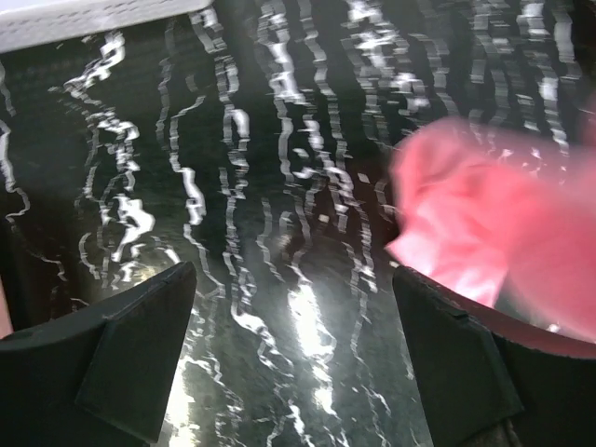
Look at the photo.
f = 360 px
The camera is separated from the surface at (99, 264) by 0.312 metres.
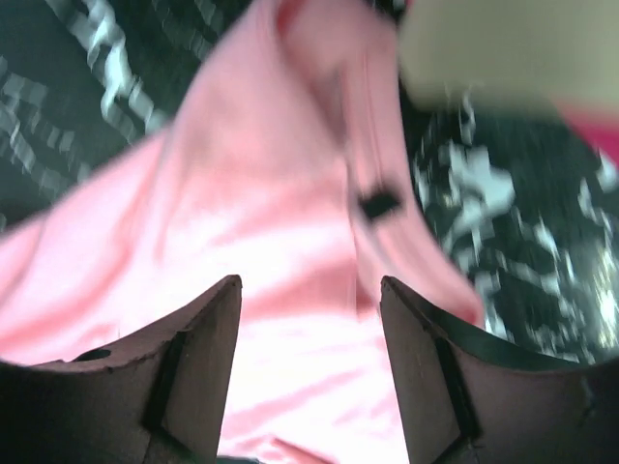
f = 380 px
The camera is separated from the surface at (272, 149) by 0.163 metres.
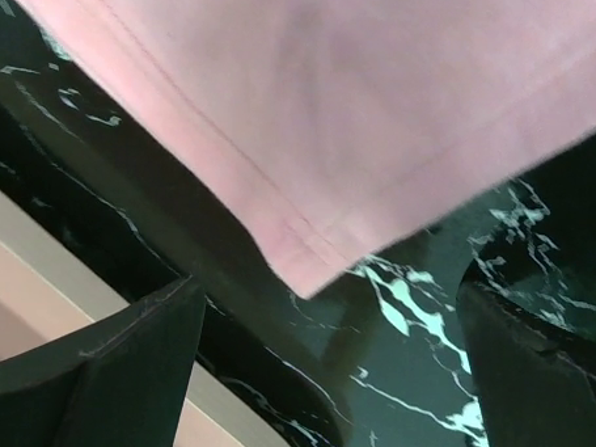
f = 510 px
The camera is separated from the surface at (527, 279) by 0.135 metres.
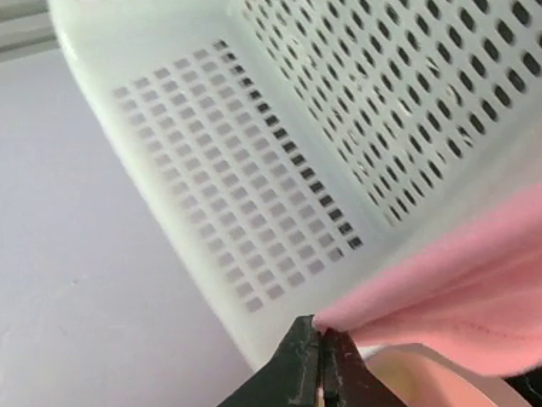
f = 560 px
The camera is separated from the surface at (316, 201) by 0.337 metres.
